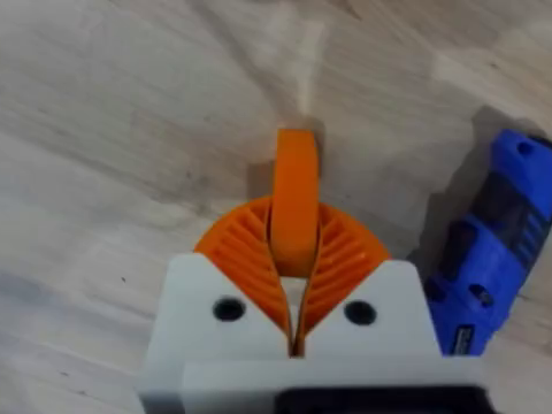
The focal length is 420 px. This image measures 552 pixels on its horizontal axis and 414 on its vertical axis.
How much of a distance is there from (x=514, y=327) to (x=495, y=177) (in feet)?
0.422

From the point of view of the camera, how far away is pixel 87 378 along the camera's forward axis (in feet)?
1.042

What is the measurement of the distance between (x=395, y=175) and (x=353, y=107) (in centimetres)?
4.9

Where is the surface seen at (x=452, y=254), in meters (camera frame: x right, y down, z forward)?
(0.105, 0.028, 0.248)

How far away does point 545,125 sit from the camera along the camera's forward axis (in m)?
0.237

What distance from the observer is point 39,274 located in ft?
0.921

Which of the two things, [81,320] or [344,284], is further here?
[81,320]

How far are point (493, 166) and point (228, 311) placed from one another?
0.574 feet

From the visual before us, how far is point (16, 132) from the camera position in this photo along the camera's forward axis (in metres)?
0.243

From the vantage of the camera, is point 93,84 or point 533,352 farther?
point 533,352

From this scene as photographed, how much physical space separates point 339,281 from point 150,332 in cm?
19.0

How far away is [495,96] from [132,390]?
1.046ft

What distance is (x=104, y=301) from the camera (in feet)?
0.948

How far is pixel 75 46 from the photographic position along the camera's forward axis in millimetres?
224

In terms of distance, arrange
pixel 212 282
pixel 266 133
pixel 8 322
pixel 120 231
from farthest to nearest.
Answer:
pixel 8 322
pixel 120 231
pixel 266 133
pixel 212 282

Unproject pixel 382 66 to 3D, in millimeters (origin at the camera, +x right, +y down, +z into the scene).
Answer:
(57, -76, 225)

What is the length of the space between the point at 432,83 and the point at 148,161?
6.59 inches

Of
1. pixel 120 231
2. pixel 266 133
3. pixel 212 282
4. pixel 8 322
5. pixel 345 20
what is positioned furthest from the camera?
pixel 8 322

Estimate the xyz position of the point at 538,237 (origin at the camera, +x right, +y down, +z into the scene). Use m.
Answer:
(0.144, 0.017, 0.229)

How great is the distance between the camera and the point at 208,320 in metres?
0.135

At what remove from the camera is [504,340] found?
0.987 feet

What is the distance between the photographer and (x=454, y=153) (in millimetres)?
245

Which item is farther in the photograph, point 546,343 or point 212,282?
point 546,343
